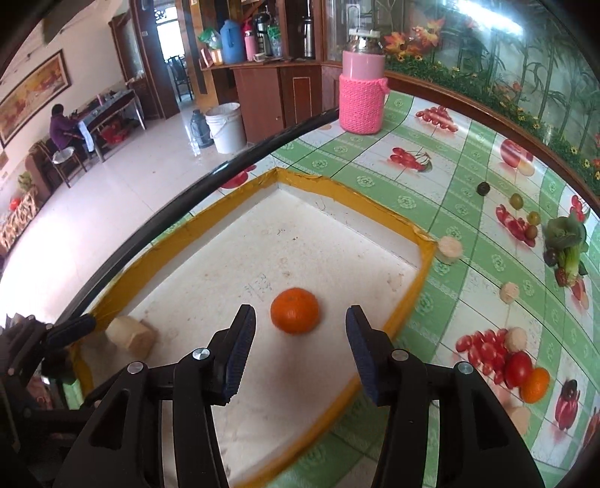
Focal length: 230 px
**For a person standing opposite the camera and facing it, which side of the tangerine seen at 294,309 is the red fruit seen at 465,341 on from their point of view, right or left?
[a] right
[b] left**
[b] left

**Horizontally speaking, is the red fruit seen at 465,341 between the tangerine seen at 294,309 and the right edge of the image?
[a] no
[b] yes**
[b] yes

